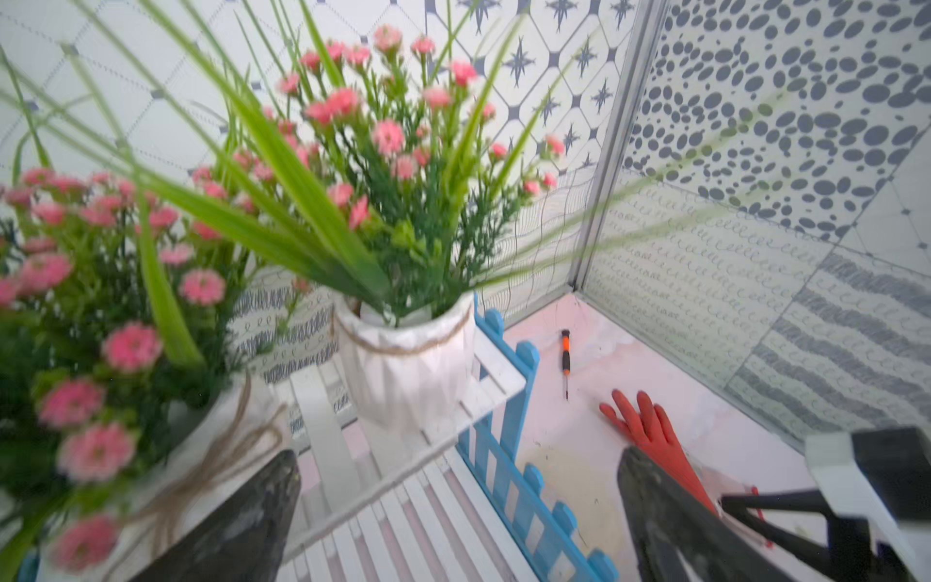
The lateral shift required before the jaws line up with the white pot at (409, 366) is 1.1in to the left.
Measured along the approach axis, the fingertips are short of the white pot at (409, 366) by 2.9in.
